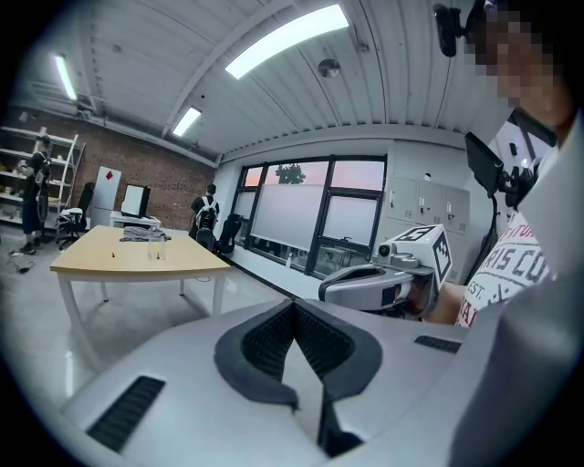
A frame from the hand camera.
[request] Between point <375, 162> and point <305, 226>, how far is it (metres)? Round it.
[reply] 1.71 metres
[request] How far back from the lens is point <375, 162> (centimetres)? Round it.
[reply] 202 centimetres
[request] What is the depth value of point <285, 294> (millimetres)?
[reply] 2361 millimetres
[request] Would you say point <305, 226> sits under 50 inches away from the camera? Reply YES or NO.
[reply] NO
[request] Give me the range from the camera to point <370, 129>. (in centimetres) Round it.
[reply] 168 centimetres
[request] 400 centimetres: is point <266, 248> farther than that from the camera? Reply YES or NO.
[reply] NO
